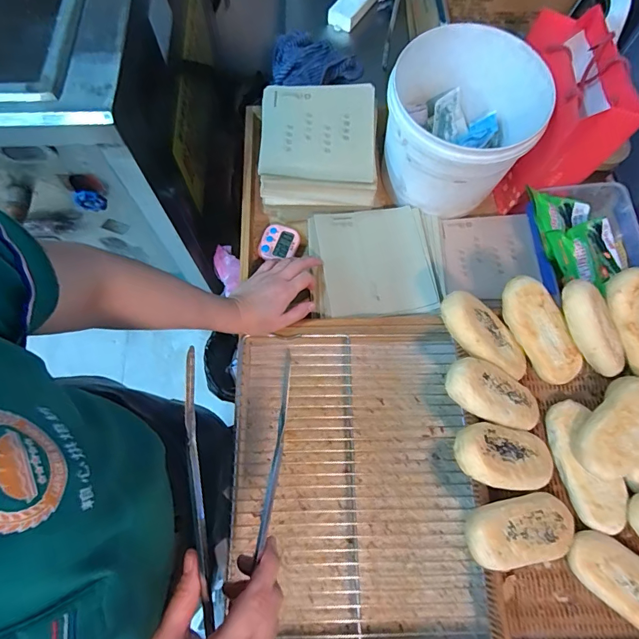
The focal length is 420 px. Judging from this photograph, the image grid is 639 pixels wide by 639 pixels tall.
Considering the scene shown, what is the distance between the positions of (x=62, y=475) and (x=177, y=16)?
1168 millimetres

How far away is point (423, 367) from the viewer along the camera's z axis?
0.611 meters

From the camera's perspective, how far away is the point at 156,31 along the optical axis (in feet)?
2.691

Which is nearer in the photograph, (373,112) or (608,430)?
(608,430)

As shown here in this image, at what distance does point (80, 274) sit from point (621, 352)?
0.620 m

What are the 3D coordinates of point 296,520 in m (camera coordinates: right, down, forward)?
(-0.031, 0.262, 0.543)

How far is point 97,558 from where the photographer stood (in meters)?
0.224

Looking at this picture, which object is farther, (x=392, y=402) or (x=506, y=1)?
(x=506, y=1)

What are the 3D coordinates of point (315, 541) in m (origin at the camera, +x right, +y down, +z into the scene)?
(-0.006, 0.282, 0.529)

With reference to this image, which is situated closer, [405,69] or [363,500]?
[363,500]

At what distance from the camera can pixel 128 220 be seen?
89.9 cm

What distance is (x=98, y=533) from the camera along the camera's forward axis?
0.227 meters

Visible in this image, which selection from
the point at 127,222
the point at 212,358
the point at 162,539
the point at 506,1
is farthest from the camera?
the point at 212,358

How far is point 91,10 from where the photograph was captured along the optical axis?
2.305 feet

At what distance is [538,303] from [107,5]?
0.827 m

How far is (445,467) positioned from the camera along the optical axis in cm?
56.0

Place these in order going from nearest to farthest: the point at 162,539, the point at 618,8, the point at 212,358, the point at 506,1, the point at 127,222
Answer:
the point at 162,539
the point at 618,8
the point at 506,1
the point at 127,222
the point at 212,358

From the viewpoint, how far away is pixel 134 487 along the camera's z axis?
286mm

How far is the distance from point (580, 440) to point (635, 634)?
0.698ft

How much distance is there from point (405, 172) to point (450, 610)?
0.595m

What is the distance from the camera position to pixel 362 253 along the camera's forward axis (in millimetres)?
655

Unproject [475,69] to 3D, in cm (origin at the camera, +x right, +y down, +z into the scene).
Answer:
(23.8, -38.2, 63.7)

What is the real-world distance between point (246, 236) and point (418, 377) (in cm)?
33.9
